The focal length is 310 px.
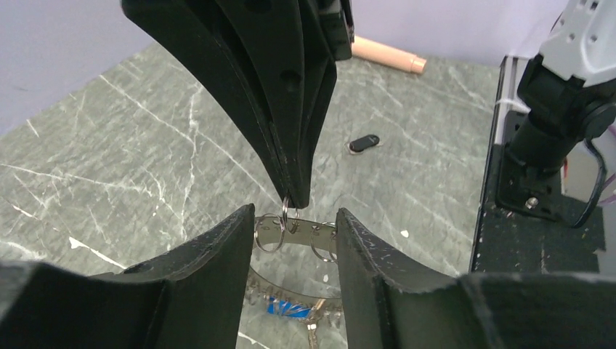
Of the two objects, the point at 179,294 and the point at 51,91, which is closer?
the point at 179,294

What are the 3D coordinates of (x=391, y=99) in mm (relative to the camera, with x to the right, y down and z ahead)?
(142, -129, 530)

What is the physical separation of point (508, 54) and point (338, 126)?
1.311 feet

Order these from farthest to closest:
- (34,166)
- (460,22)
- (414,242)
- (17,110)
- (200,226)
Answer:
(460,22)
(17,110)
(34,166)
(200,226)
(414,242)

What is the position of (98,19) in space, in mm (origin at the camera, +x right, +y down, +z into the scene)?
(-394, -296, 584)

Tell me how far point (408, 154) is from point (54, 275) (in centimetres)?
44.6

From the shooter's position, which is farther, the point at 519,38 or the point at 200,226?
the point at 519,38

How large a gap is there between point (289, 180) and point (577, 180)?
434mm

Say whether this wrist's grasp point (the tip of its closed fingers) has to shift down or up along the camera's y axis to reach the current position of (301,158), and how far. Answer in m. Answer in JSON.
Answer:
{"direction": "up", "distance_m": 0.026}

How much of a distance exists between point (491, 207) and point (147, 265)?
0.399 meters

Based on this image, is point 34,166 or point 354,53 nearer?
point 34,166

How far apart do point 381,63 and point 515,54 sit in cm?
26.4

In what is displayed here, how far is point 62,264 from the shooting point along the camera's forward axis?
1.147 ft

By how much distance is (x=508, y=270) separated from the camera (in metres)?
0.326

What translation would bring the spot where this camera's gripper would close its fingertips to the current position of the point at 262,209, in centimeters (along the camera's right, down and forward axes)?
(-4.9, 2.3, 24.1)

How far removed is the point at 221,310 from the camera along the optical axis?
0.094m

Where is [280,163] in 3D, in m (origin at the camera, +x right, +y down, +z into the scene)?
(-0.013, -0.006, 0.149)

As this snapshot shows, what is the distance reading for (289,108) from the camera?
0.127 metres

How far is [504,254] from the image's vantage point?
0.338m

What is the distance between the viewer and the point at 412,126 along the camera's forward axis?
19.04 inches

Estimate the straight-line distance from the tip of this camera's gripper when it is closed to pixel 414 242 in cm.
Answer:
24.7

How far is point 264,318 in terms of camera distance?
1.002 feet

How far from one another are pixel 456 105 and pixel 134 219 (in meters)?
0.510

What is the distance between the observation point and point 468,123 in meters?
0.485

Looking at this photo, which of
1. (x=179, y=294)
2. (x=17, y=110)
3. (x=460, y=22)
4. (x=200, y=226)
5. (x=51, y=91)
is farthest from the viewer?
(x=460, y=22)

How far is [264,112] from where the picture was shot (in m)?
0.131

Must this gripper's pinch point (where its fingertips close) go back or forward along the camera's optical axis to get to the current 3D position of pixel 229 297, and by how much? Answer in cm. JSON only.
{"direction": "back", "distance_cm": 4.6}
